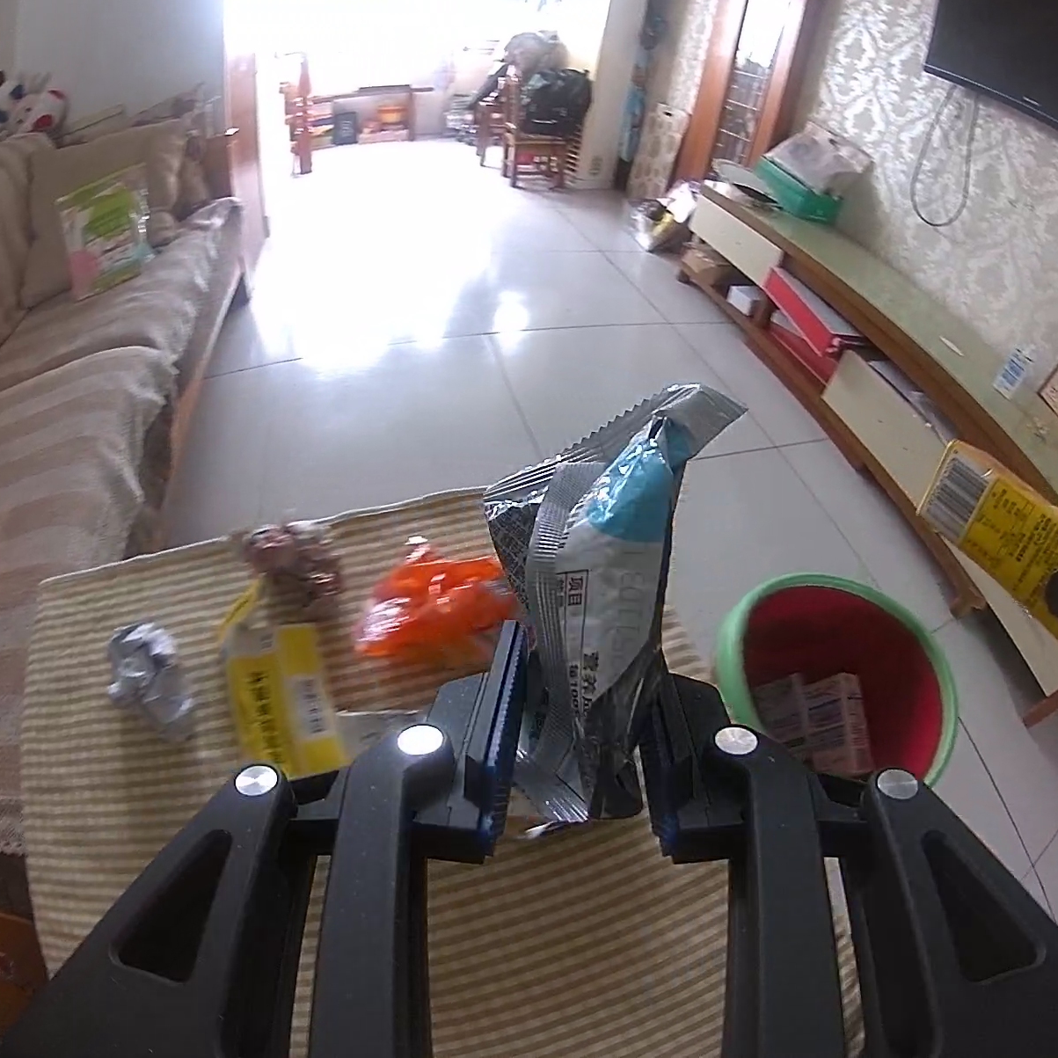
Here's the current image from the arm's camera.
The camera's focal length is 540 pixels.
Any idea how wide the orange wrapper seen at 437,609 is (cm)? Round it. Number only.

7

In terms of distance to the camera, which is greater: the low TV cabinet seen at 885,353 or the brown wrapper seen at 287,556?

low TV cabinet

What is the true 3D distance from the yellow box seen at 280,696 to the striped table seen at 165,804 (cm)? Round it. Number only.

12

